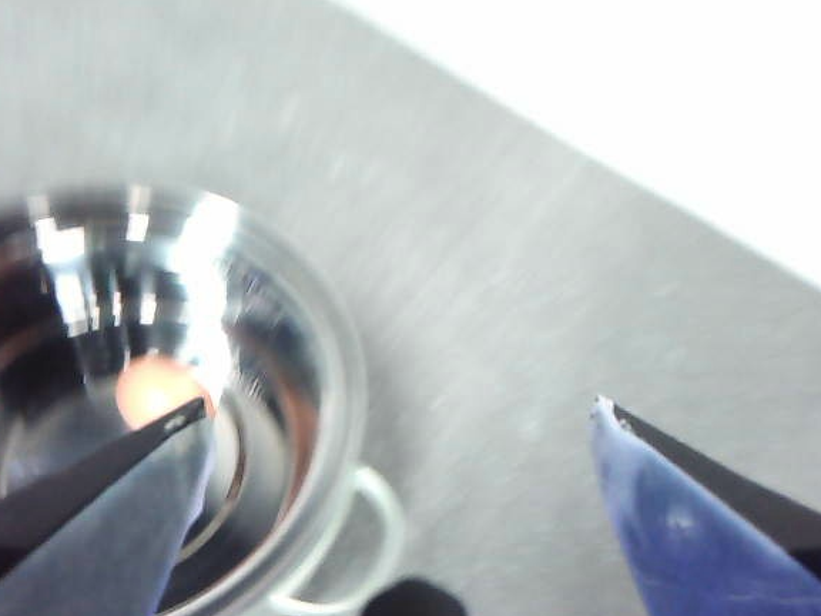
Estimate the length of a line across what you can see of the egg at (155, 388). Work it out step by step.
True size ~ 5.0 cm
Endpoints: (116, 397), (198, 380)
Apparent size = sqrt((198 - 116)**2 + (397 - 380)**2) = 84 px
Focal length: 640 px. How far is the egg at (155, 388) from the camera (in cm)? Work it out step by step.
Depth = focal length * true size / apparent size = 640 * 5.0 / 84 = 38.1 cm
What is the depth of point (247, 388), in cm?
38.6
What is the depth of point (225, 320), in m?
0.366
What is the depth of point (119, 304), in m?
0.368
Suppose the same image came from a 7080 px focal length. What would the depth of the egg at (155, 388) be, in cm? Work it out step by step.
Depth = focal length * true size / apparent size = 7080 * 5.0 / 84 = 421.4 cm
